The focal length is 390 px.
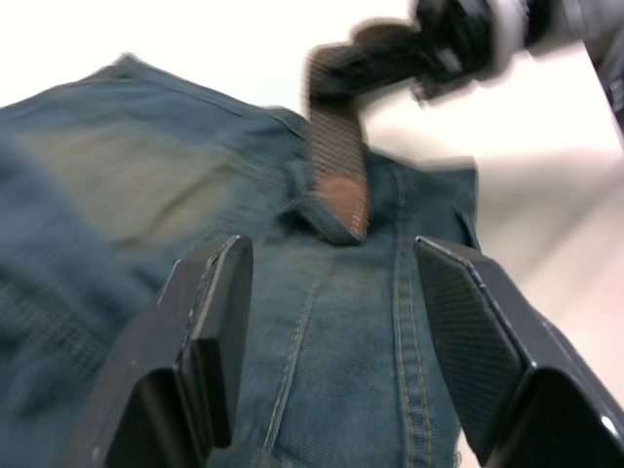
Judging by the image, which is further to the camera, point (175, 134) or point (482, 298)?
point (175, 134)

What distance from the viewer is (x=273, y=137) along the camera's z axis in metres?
0.27

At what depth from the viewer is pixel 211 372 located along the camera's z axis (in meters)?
0.06

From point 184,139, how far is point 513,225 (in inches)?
8.61

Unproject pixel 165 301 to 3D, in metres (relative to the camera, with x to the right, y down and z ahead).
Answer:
(-0.024, 0.012, 0.065)

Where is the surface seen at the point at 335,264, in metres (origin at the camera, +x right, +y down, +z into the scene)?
(0.014, 0.017, 0.199)

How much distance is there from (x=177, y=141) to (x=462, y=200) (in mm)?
193

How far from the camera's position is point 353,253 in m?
0.21

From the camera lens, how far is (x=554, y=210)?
9.16 inches

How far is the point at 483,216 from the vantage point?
0.743ft

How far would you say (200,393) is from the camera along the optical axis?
2.45 inches

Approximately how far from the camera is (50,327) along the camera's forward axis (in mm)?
162

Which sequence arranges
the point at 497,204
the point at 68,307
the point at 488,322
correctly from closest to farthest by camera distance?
the point at 488,322
the point at 68,307
the point at 497,204

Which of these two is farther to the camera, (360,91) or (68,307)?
(360,91)

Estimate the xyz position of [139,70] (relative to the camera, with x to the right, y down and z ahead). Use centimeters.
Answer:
(-14.7, -14.0, 33.0)

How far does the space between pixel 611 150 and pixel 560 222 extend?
105 millimetres

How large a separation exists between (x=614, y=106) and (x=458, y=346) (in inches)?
14.26

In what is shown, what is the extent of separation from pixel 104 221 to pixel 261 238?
3.42 inches

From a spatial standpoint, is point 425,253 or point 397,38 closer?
point 425,253

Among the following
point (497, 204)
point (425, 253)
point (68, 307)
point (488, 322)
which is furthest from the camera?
point (497, 204)

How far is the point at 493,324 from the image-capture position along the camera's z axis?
0.205ft

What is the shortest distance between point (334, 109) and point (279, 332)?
0.505 feet

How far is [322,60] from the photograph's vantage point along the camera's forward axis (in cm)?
24.2
